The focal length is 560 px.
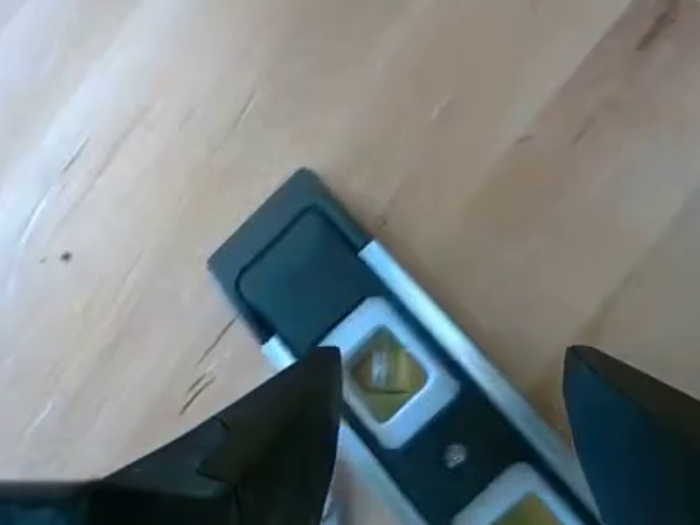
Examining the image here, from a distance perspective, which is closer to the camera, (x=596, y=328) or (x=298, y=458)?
(x=298, y=458)

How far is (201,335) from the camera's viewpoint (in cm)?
16.9

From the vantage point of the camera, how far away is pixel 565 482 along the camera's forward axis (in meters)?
0.126

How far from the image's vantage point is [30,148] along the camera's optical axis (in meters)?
0.203

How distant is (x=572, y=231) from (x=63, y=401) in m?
0.160

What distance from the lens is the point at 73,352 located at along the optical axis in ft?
0.602

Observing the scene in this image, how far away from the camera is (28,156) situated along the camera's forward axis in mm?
203

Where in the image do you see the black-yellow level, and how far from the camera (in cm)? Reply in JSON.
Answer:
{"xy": [369, 357], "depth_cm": 14.2}

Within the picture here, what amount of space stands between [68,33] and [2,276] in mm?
86

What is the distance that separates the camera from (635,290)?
13.1 centimetres

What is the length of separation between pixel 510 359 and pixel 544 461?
26 mm

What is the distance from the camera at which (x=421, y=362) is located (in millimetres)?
138

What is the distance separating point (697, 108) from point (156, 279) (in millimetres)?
158

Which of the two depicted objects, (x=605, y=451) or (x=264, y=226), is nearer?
(x=605, y=451)

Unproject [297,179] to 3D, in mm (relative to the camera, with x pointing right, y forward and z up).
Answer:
(-14, 160, 23)

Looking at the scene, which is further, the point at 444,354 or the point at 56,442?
the point at 56,442

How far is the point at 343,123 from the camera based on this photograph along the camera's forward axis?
0.165m

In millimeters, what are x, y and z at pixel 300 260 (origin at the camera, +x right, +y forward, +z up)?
(-13, 150, 0)
